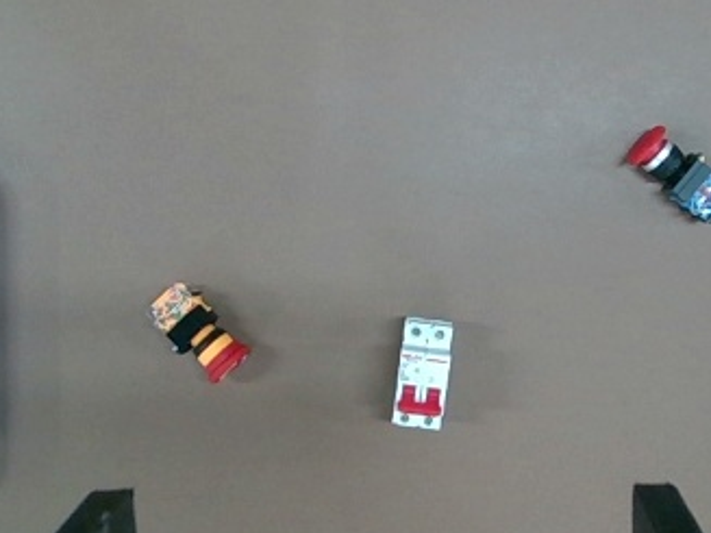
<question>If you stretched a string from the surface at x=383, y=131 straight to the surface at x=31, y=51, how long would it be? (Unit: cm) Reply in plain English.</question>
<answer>The distance of the surface at x=383, y=131 from the surface at x=31, y=51 is about 28.2 centimetres.</answer>
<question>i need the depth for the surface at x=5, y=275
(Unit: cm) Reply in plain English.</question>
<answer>Seen from the camera, the surface at x=5, y=275 lies at a depth of 68.9 centimetres.</answer>
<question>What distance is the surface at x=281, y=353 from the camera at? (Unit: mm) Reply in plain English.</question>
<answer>The z-distance from the camera to the surface at x=281, y=353 is 675 millimetres.</answer>
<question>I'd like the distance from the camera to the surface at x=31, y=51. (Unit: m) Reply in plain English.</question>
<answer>The surface at x=31, y=51 sits 0.670 metres from the camera.</answer>
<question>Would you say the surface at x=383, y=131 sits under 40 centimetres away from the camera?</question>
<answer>No.</answer>
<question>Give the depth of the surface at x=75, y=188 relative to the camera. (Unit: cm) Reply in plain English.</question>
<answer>The depth of the surface at x=75, y=188 is 67.7 centimetres.</answer>
